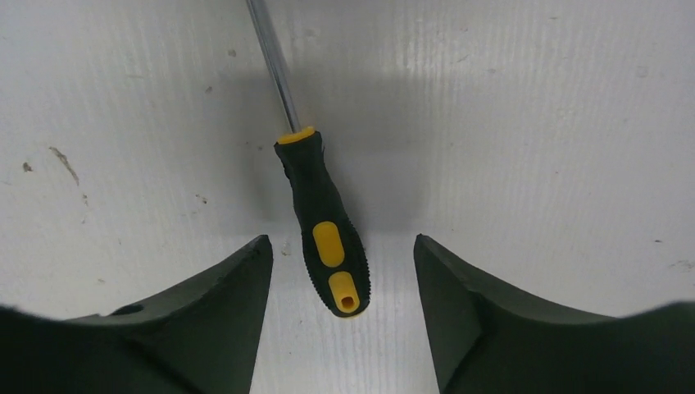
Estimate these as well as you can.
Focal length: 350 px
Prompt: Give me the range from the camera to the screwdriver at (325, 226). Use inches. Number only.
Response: 5.6

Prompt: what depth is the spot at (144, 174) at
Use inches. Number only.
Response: 5.9

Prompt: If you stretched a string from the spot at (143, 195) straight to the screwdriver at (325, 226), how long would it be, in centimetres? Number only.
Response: 8.2

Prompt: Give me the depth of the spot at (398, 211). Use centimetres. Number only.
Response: 15.9

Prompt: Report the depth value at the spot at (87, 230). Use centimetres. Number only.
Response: 16.0

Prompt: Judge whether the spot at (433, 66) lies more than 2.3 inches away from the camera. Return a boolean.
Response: true

